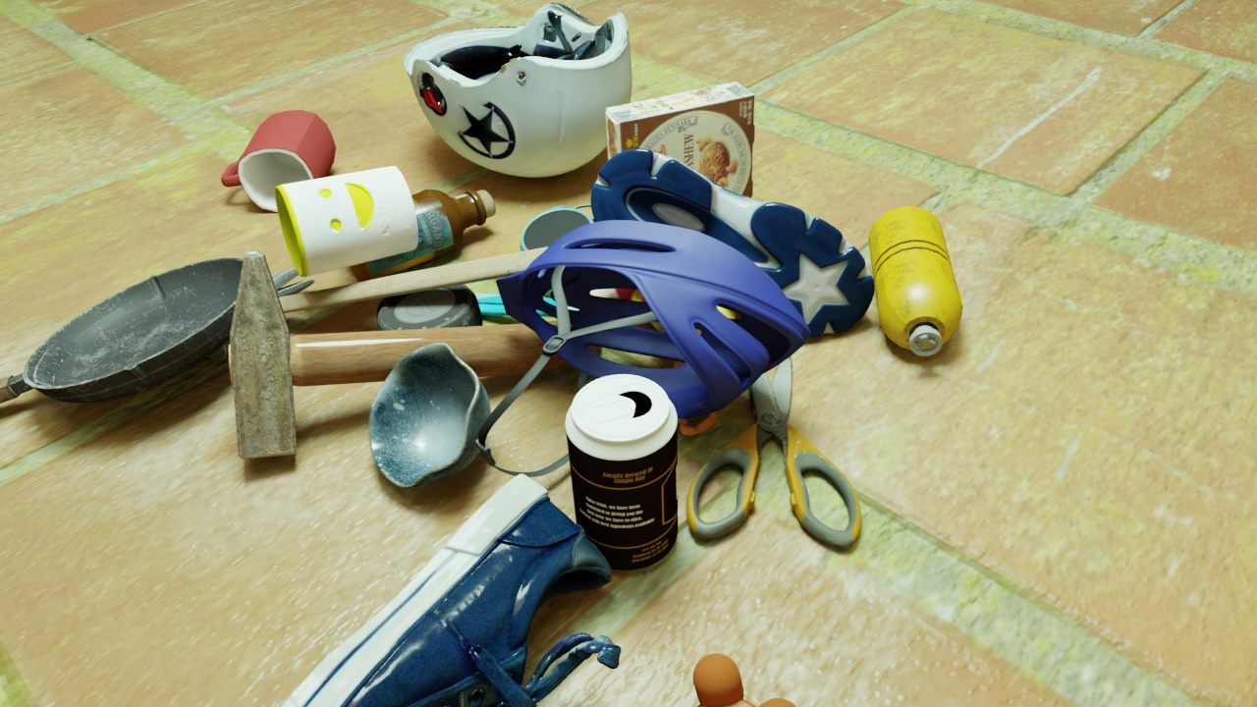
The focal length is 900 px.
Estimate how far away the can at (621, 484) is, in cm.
60.4
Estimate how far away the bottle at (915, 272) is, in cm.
80.5
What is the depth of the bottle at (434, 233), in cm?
92.0
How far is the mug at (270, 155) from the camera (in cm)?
103.3
